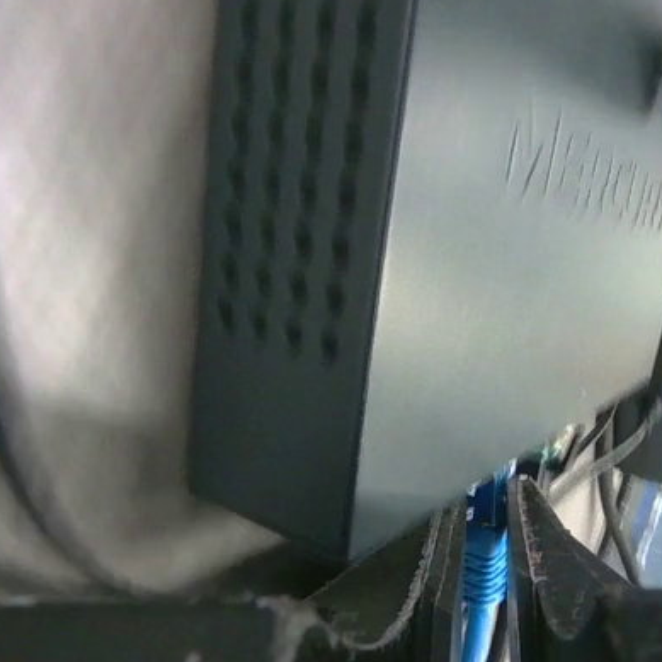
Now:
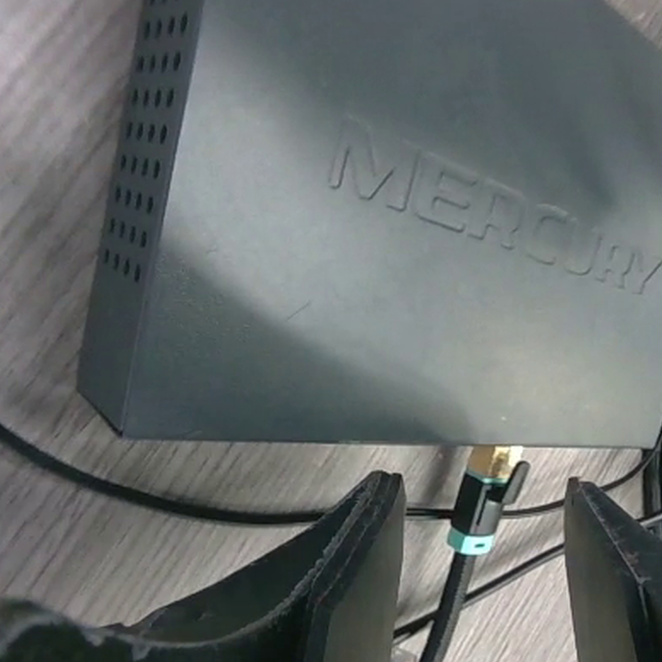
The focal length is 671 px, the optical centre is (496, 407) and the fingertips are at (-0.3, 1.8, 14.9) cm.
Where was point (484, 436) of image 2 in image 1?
[571, 417]
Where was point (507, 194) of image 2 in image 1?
[604, 148]
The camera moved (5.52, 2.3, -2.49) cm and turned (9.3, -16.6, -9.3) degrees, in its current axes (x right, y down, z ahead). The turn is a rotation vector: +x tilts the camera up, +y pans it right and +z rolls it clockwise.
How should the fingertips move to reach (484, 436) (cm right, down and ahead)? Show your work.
Same point in image 1: (571, 417)
Lens distortion: small
With the camera's turn undone = (571, 417) rotated by (-9.3, 16.6, 9.3) degrees = (771, 563)
Parallax in x = 771 − 484 = 287 px
Pixels from centre = 771 − 496 = 275 px
Depth = (focal length × move right − pixels from centre × move ahead) / parallax = (671 × 5.52 − 275 × (-2.49)) / 287 = (3703.92 − (-684.75)) / 287 = 4388.67 / 287 = 15.3 cm
Right of the camera = (x − centre x) × depth / focal length = (484 − 496) × 15.3 / 671 = -0.3 cm
Down from the camera = (y − centre y) × depth / focal length = (436 − 407) × 15.3 / 671 = 0.7 cm
Offset = (right, down, depth) − fingertips = (-0.3, 0.7, 15.3) − (-0.3, 1.8, 14.9) = (0.0, -1.1, 0.4) cm
Between the fingers? maybe
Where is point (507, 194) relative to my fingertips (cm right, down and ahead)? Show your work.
Same point in image 1: (604, 148)
Lens distortion: small
With the camera's turn undone = (604, 148) rotated by (-9.3, 16.6, 9.3) degrees = (844, 285)
Parallax in x = 844 − 507 = 337 px
Pixels from centre = 844 − 496 = 348 px
Depth = (focal length × move right − pixels from centre × move ahead) / parallax = (671 × 5.52 − 348 × (-2.49)) / 337 = (3703.92 − (-866.52)) / 337 = 4570.44 / 337 = 13.6 cm
Right of the camera = (x − centre x) × depth / focal length = (507 − 496) × 13.6 / 671 = 0.2 cm
Down from the camera = (y − centre y) × depth / focal length = (194 − 407) × 13.6 / 671 = -4.3 cm
Offset = (right, down, depth) − fingertips = (0.2, -4.3, 13.6) − (-0.3, 1.8, 14.9) = (0.5, -6.1, -1.3) cm
Between the fingers? no
